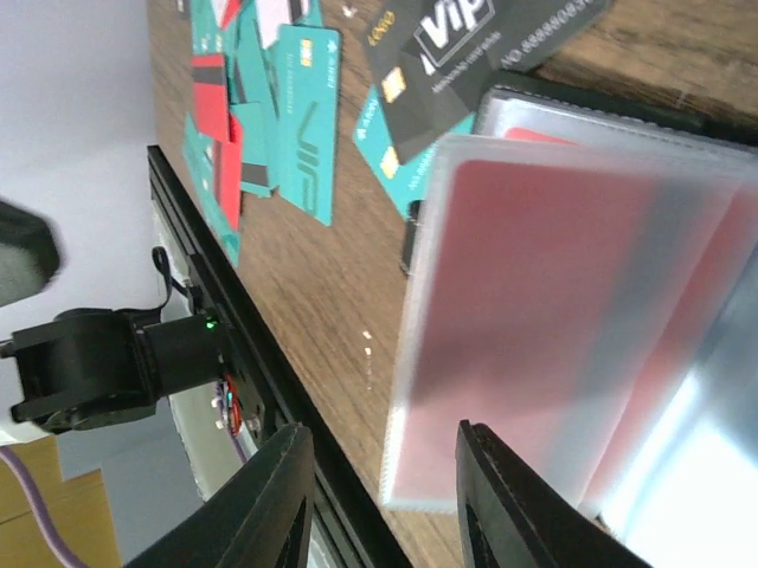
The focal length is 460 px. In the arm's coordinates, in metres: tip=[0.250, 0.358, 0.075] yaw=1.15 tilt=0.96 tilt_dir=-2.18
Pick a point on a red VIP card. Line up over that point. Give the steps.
Red VIP card: pixel (209, 70)
Where the gripper would land: (430, 430)
Offset right in the image ≈ -0.280 m
Offset up in the image ≈ 0.114 m
Image right, in the arm's axes = (cos(yaw), sin(yaw)) = (cos(1.15), sin(1.15)) = (0.408, 0.913)
Image up, in the arm's axes = (-sin(yaw), cos(yaw)) = (-0.913, 0.408)
Move = offset right · image right + offset up · image up = -0.280 · (0.408, 0.913) + 0.114 · (-0.913, 0.408) = (-0.218, -0.209) m
Goal = tip + move = (0.250, 0.358) + (-0.218, -0.209) = (0.032, 0.149) m
Length of the move = √((-0.218)² + (-0.209)²) = 0.302 m
Lined up to begin with (within 0.02 m)? 0.302 ≥ 0.02, so no
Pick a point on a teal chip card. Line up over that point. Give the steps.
Teal chip card: pixel (306, 50)
Where the gripper would land: (430, 430)
Offset right in the image ≈ -0.140 m
Offset up in the image ≈ 0.104 m
Image right, in the arm's axes = (cos(yaw), sin(yaw)) = (cos(1.15), sin(1.15)) = (0.408, 0.913)
Image up, in the arm's axes = (-sin(yaw), cos(yaw)) = (-0.913, 0.408)
Move = offset right · image right + offset up · image up = -0.140 · (0.408, 0.913) + 0.104 · (-0.913, 0.408) = (-0.152, -0.085) m
Goal = tip + move = (0.250, 0.358) + (-0.152, -0.085) = (0.098, 0.273) m
Length of the move = √((-0.152)² + (-0.085)²) = 0.174 m
Lined up to begin with (within 0.02 m)? 0.174 ≥ 0.02, so no
